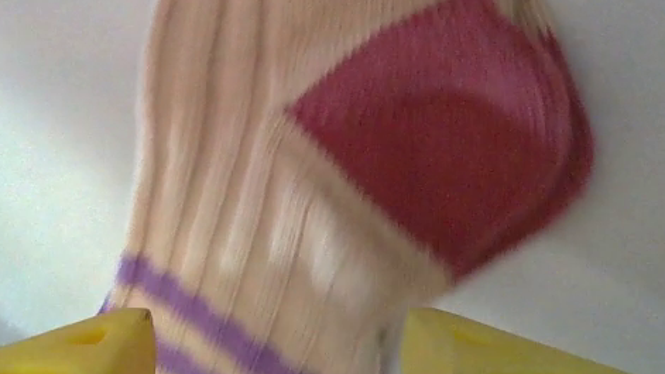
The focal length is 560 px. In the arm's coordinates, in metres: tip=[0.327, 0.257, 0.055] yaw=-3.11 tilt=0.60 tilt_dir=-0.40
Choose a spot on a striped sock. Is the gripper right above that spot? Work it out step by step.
Striped sock: pixel (356, 127)
Going straight down, the gripper lands at: (362, 260)
Error right in the picture ≈ -0.003 m
Error up in the picture ≈ 0.030 m
Picture right, in the arm's axes = (cos(yaw), sin(yaw)) = (cos(-3.11), sin(-3.11)) = (-1.000, -0.032)
Picture up, in the arm's axes = (-sin(yaw), cos(yaw)) = (0.032, -1.000)
Move = error right · picture right + error up · picture up = -0.003 · (-1.000, -0.032) + 0.030 · (0.032, -1.000) = (0.004, -0.030) m
Goal = tip + move = (0.327, 0.257) + (0.004, -0.030) = (0.331, 0.227) m
Length of the move = √(0.004² + (-0.030)²) = 0.030 m
Lined up (within 0.02 m)? 0.030 ≥ 0.02, so no
